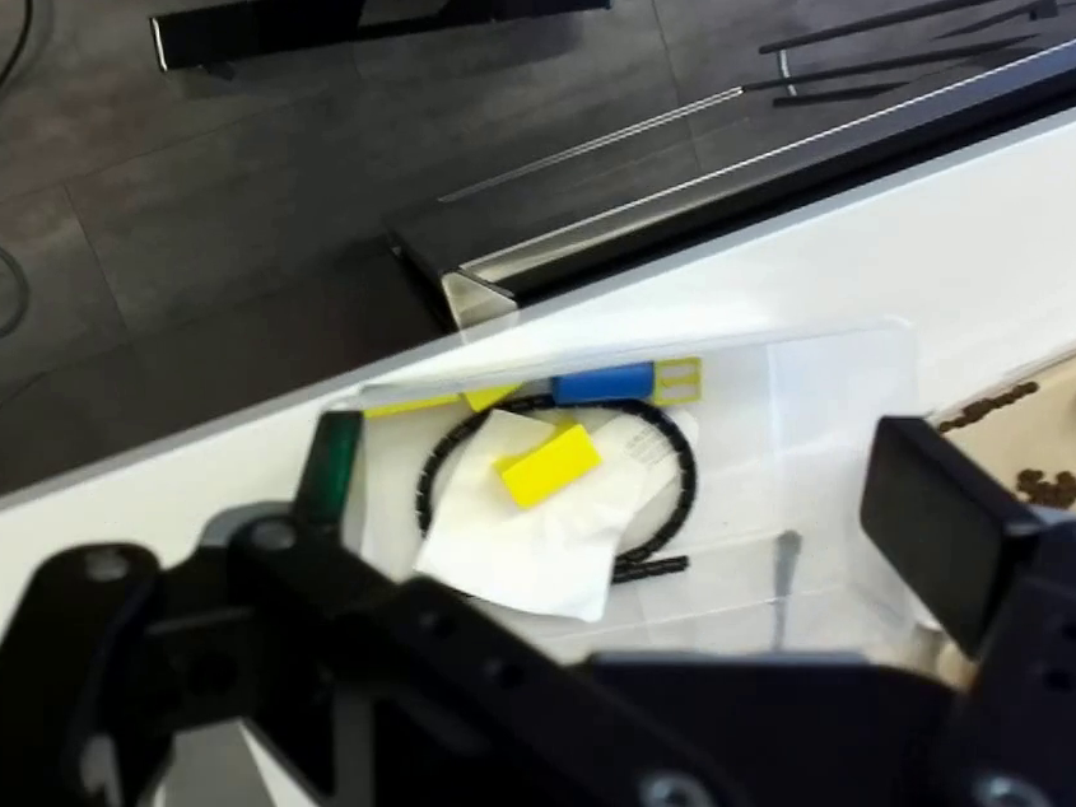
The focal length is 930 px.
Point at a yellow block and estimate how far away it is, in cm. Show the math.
Pixel: (553, 466)
Edge pixels: (506, 489), (592, 441)
Apparent span = sqrt((592 - 506)^2 + (489 - 441)^2) = 98 px
Actual span: about 6.2 cm
Distance = focal length * actual span / apparent span = 930 * 6.2 / 98 = 58.8 cm
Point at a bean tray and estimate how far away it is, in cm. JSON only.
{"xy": [1040, 435], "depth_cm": 66.2}
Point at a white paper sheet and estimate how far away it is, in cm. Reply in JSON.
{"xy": [525, 541], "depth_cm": 61.1}
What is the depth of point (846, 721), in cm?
8.8
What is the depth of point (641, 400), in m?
0.589
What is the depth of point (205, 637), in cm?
11.1
